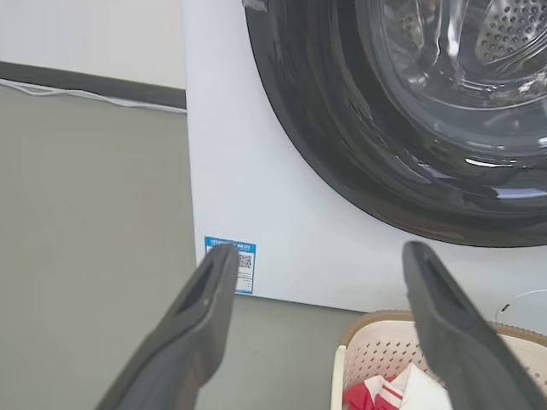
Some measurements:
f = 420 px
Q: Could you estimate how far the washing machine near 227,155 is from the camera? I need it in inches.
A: About 19 inches.
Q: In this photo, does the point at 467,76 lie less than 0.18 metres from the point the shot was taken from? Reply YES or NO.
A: NO.
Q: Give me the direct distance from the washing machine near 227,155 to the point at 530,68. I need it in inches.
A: About 13 inches.
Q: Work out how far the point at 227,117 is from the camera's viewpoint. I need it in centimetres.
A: About 45 centimetres.
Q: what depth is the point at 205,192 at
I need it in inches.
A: About 21 inches.
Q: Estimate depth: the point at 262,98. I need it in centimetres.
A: About 43 centimetres.
